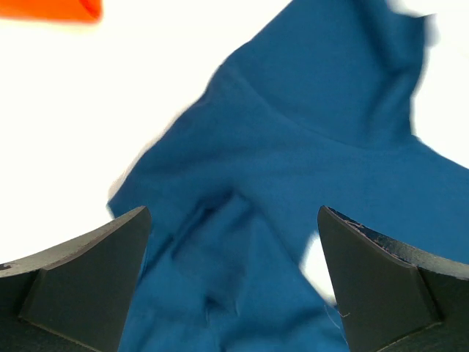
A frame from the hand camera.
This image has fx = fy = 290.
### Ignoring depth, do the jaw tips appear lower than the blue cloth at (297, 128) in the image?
Yes.

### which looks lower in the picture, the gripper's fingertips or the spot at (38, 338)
The spot at (38, 338) is lower in the picture.

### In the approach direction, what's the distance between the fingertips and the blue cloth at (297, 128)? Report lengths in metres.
It's 0.133 m.

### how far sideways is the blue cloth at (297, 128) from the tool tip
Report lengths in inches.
2.4 in right, roughly.

